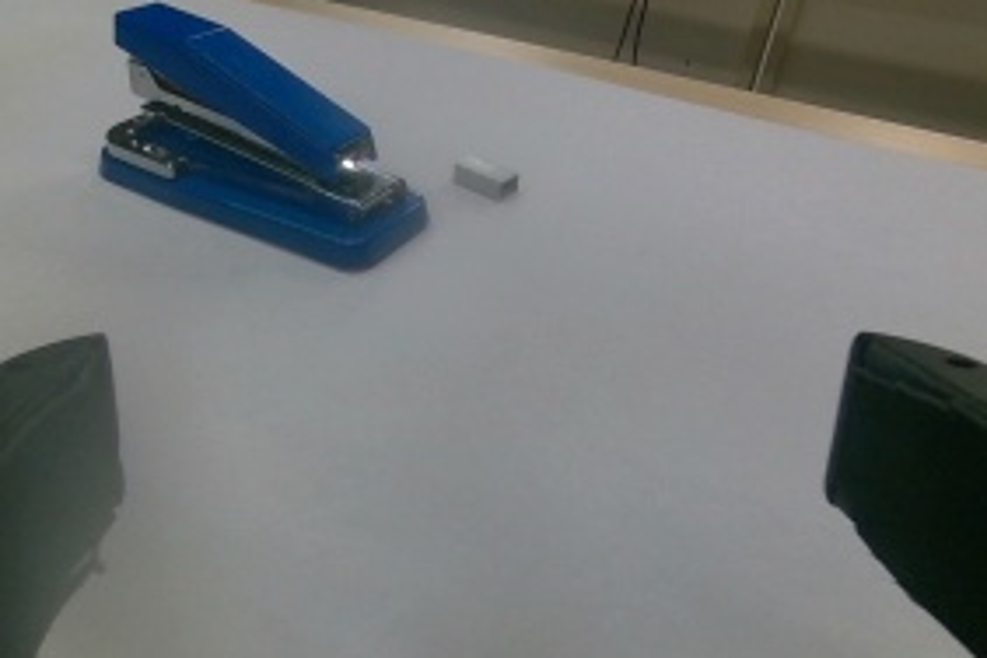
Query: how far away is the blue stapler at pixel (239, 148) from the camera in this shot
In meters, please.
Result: Close to 0.279 m.
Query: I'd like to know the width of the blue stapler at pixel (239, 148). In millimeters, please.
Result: 59 mm
